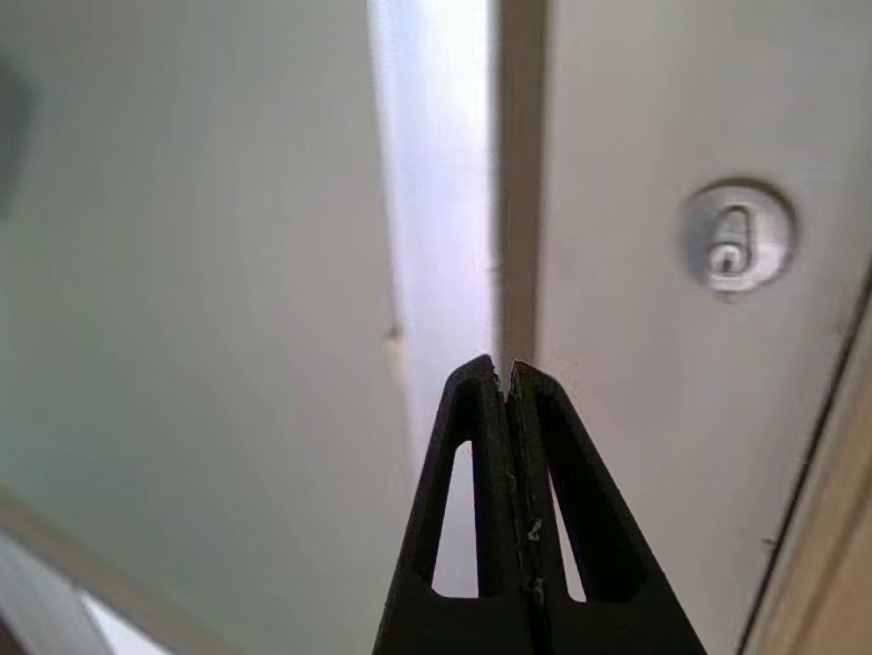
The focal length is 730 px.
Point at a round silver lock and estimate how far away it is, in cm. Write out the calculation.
Pixel: (737, 232)
Opposite edges: (738, 181), (738, 292)
Apparent span = 292 - 181 = 111 px
Physical span: about 5.0 cm
Distance from the camera = focal length * physical span / apparent span = 730 * 5.0 / 111 = 32.9 cm
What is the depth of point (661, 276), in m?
0.346
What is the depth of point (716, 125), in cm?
30.2
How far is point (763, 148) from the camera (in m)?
0.299
